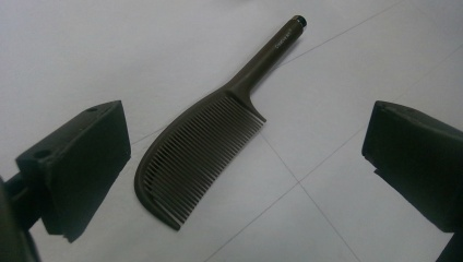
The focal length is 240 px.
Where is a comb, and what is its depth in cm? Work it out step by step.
Position in the image: (202, 152)
Endpoints: (204, 97), (254, 137)
Span in pixels = √((254 - 204)² + (137 - 97)²) = 64 px
Physical span ≈ 4.9 cm
Depth = focal length · physical span / span in pixels = 240 · 4.9 / 64 = 18.4 cm
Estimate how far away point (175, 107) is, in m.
0.189
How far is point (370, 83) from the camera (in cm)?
24.2
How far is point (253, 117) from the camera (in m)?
0.191
